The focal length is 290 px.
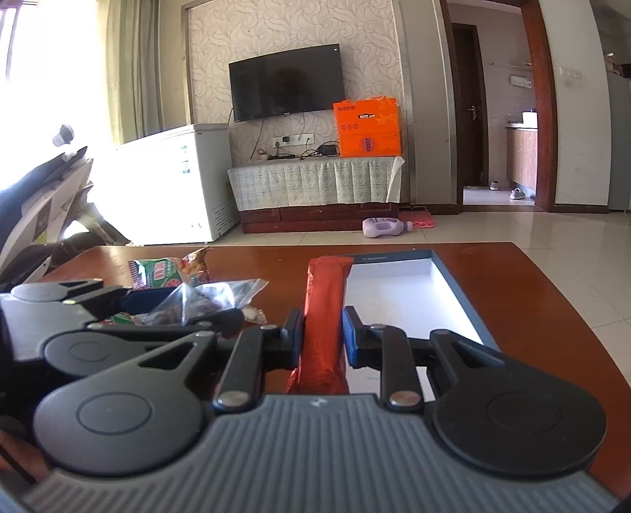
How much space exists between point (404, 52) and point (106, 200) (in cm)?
264.0

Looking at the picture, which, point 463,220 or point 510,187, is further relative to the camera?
point 510,187

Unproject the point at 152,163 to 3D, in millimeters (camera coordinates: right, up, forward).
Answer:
(-1248, 568, 1832)

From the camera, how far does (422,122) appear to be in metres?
1.980

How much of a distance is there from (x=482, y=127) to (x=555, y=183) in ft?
4.328

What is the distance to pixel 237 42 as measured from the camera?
2.010 meters

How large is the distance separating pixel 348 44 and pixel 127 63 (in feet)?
6.424

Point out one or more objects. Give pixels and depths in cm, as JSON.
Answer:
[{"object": "dark television", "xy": [285, 80], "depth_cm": 201.6}, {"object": "red snack pack", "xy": [325, 308], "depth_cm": 13.5}, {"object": "patterned wall", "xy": [299, 28], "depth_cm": 189.5}]

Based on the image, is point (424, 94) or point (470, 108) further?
point (470, 108)

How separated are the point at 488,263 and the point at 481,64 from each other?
11.322ft

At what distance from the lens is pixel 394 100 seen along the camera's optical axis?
157.9cm

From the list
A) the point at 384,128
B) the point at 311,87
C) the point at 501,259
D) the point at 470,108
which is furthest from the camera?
the point at 470,108

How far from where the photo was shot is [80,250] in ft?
3.457

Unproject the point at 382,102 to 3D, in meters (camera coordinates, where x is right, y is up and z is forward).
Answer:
(0.363, 0.837, 1.603)

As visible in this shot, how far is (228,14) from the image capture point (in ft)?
6.275

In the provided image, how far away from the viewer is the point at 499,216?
6.694 feet

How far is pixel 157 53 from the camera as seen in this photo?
82.35 inches

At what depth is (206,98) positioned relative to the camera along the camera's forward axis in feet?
7.354
